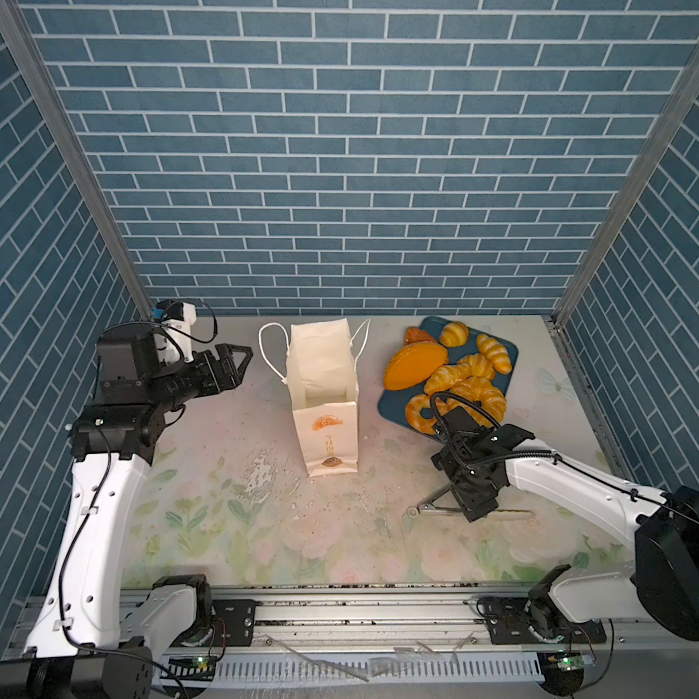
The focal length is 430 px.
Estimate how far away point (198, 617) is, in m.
0.659
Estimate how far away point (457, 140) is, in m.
0.901
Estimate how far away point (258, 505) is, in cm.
89.3
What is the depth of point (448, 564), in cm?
82.3
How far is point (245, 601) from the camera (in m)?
0.768
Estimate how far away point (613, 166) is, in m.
0.946
